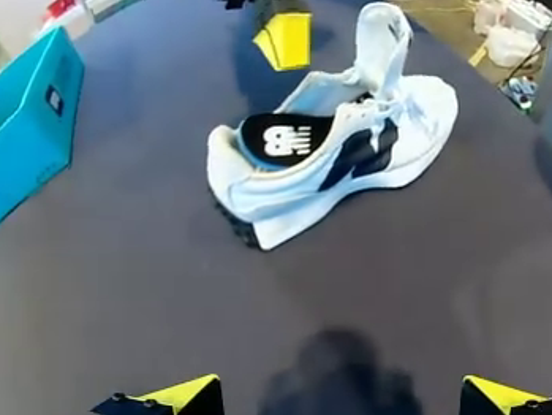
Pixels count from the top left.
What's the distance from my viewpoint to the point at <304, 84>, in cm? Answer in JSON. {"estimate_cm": 28.7}
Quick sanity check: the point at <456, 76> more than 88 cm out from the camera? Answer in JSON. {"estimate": false}
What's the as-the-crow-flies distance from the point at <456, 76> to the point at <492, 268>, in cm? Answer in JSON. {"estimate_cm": 30.3}
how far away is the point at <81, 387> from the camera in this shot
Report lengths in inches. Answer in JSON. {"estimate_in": 11.5}
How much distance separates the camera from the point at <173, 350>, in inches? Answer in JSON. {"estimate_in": 11.6}
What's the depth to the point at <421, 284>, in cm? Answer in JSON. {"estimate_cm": 28.2}
